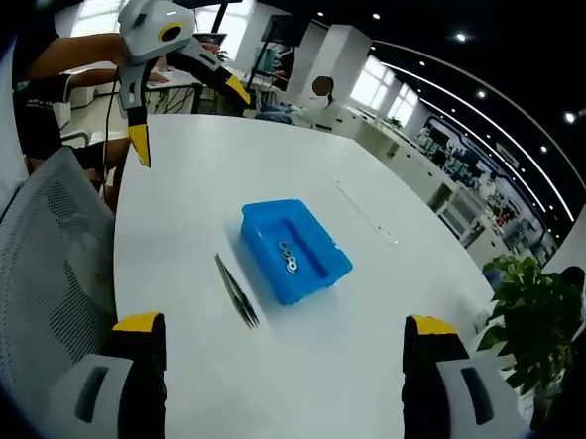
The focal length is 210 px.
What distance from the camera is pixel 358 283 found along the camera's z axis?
1.209ft

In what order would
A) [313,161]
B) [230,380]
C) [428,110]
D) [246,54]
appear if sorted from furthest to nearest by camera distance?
1. [428,110]
2. [246,54]
3. [313,161]
4. [230,380]

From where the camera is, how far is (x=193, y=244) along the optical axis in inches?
11.81

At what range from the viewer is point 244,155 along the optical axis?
0.565m

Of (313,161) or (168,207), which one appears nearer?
(168,207)

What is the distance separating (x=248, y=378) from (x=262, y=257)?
17.4 cm

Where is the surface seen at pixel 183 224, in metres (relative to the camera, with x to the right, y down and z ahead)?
(-0.183, 0.008, 0.319)

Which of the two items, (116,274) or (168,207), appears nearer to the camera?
(116,274)

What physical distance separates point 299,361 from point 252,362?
0.206 feet

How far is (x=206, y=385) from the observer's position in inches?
6.44

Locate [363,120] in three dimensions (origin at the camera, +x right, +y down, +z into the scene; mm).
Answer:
(1073, -1506, 2804)

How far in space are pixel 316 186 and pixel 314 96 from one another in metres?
2.054

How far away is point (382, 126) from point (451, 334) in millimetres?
3784

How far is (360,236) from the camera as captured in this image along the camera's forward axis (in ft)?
1.582

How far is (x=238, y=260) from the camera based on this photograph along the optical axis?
313 mm

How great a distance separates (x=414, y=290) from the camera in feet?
1.343

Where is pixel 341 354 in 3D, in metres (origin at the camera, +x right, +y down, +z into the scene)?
(0.072, 0.194, 0.252)

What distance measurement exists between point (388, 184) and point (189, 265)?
0.849 meters

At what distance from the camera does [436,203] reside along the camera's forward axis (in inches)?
91.68

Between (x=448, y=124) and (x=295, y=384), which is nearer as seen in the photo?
(x=295, y=384)

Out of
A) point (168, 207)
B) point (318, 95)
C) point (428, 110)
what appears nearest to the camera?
point (168, 207)

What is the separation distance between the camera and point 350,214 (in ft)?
1.767

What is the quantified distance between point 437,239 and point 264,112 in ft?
7.011
